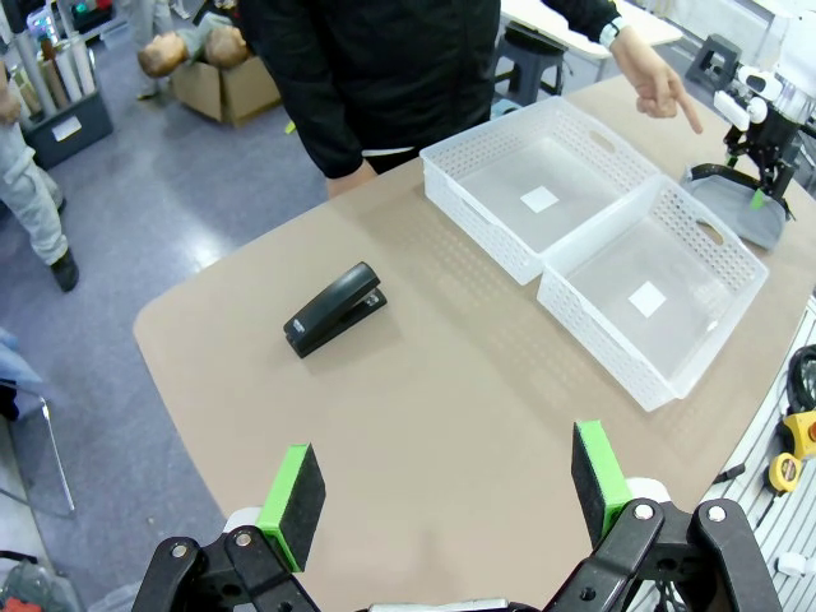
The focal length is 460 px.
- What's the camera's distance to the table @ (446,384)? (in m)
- Its depth is about 0.487m.
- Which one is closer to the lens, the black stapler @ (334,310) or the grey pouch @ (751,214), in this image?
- It's the black stapler.
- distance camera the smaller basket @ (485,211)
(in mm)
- Close to 523mm.
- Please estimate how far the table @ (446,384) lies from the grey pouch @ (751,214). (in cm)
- It comes to 60.0cm.
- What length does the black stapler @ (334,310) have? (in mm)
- About 116mm, I think.
